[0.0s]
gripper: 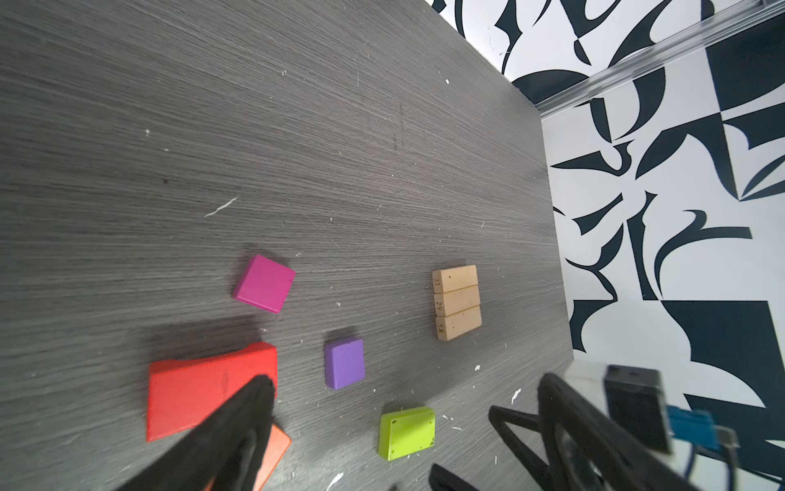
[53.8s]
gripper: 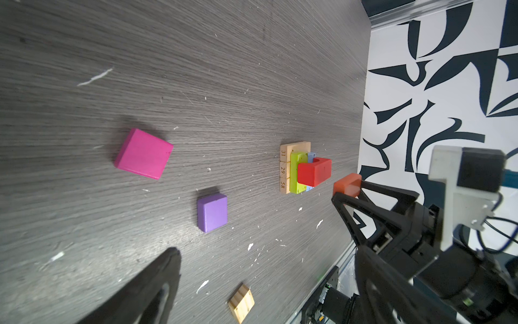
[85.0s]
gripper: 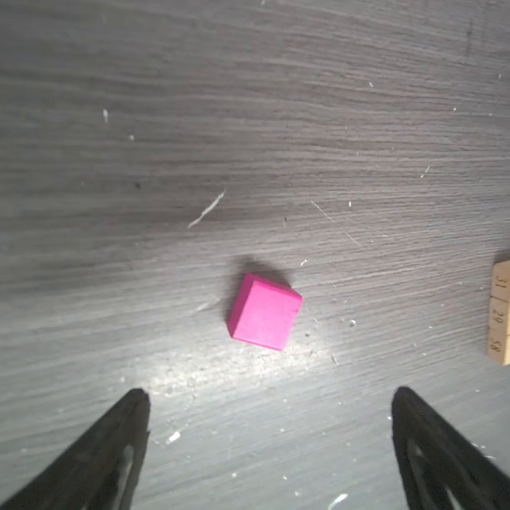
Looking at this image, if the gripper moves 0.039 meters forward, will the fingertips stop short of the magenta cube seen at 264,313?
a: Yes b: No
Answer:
a
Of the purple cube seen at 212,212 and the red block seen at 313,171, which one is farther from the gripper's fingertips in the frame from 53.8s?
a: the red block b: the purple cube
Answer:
a
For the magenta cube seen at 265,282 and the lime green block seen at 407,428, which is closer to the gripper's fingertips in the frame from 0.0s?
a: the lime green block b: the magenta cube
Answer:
b
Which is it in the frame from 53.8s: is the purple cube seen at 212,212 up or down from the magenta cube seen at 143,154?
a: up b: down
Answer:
b
